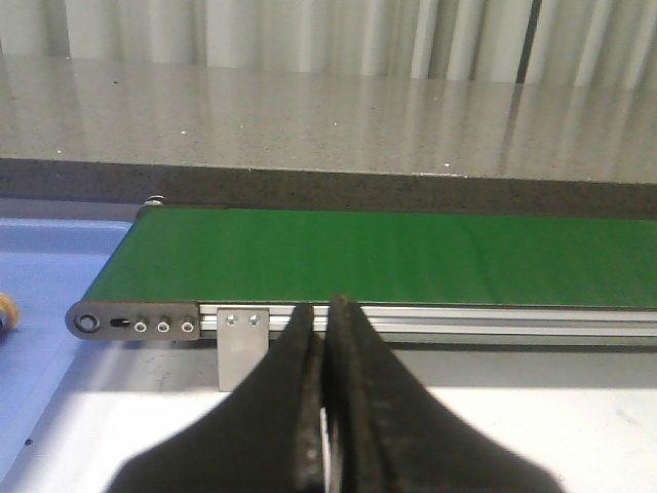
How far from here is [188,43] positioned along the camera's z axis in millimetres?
1070

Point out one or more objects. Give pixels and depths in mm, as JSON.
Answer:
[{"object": "blue tray", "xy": [46, 267], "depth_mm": 482}]

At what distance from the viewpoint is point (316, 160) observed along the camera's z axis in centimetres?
52.9

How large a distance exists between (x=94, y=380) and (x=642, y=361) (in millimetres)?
418

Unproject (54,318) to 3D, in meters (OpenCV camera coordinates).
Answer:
(-0.222, 0.077, 0.411)

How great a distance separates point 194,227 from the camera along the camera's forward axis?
0.423m

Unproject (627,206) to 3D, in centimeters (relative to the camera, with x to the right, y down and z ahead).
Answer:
(31.3, -1.8, 53.3)

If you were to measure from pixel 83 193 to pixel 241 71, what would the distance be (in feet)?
2.035

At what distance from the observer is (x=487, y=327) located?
1.133 feet

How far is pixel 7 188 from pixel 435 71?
2.909 ft

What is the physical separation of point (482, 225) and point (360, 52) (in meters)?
0.727

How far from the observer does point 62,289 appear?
45.1cm

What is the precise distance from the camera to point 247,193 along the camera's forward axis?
1.669ft

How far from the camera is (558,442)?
32.9 centimetres

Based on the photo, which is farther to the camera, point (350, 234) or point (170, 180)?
point (170, 180)

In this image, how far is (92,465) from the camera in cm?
29.5

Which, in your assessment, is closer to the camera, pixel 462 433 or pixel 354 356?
pixel 462 433

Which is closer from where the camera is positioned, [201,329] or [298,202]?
[201,329]
